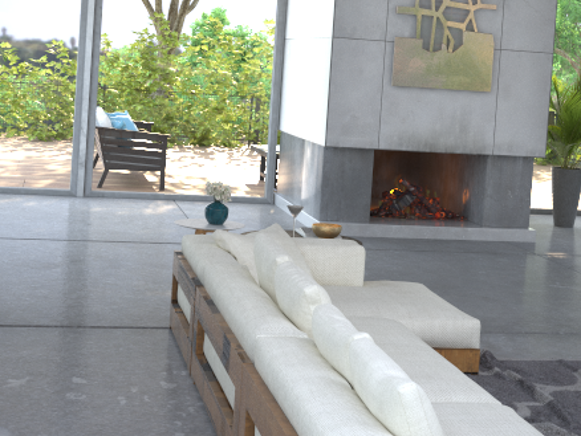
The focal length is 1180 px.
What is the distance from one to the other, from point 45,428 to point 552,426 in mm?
2034

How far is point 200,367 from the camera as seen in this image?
5.13 meters

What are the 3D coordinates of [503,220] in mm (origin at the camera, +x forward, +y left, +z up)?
(10654, -1933, -23)

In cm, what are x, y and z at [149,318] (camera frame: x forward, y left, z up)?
(660, 78, -55)

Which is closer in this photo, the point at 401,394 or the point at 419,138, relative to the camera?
the point at 401,394

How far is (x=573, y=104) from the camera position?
461 inches

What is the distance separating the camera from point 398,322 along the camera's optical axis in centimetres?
546

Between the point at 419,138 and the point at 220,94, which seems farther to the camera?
the point at 220,94

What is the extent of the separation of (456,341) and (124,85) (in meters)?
6.86

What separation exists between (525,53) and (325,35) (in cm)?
180

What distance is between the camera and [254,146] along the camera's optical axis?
1216cm

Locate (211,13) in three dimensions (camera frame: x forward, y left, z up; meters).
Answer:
(11.88, 0.80, 2.08)

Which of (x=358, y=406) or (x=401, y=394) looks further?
(x=358, y=406)

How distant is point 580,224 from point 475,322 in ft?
22.2

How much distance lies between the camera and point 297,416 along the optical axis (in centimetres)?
335

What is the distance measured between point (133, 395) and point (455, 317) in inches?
63.6

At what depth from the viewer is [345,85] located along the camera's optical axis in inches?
396

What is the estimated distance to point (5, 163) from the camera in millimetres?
11697

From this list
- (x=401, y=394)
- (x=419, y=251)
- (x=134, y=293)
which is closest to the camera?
(x=401, y=394)

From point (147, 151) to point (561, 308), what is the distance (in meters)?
5.53

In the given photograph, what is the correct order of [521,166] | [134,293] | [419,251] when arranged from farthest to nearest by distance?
[521,166] → [419,251] → [134,293]

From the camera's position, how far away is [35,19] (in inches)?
455

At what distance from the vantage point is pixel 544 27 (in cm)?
1034
